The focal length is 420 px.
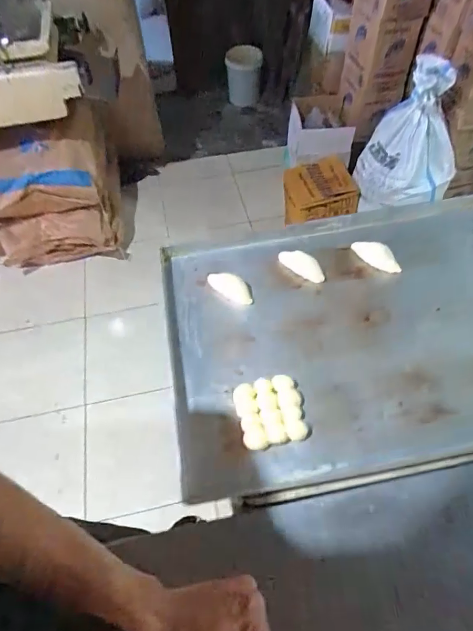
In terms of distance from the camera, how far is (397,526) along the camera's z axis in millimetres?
478

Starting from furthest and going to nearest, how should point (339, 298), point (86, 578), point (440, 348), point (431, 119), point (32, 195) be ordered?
point (32, 195), point (431, 119), point (339, 298), point (440, 348), point (86, 578)

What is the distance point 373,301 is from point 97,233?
147.8 cm

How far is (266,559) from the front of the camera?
47.0 cm

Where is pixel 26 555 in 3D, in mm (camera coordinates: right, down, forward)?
(-174, 198, 343)

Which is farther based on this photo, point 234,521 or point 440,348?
point 440,348

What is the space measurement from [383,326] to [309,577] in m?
0.38

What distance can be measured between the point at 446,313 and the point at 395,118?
3.812 ft

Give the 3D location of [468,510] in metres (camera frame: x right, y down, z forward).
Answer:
(0.271, 0.228, 0.486)

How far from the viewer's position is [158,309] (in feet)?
5.88

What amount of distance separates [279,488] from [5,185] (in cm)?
171.3

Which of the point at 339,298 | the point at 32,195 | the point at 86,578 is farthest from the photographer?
the point at 32,195

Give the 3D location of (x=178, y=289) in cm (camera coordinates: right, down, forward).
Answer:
(-10.2, -4.6, 73.2)

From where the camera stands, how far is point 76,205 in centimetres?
178.3

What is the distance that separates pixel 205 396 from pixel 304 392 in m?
0.14

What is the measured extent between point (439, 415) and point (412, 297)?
21.1 centimetres

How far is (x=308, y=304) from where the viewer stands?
0.70 m

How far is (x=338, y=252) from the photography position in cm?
77.3

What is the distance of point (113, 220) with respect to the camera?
1.84m

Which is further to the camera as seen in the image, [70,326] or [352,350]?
[70,326]

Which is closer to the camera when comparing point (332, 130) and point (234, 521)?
point (234, 521)

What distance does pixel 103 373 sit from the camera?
71.26 inches

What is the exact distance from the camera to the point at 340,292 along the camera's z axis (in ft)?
2.35
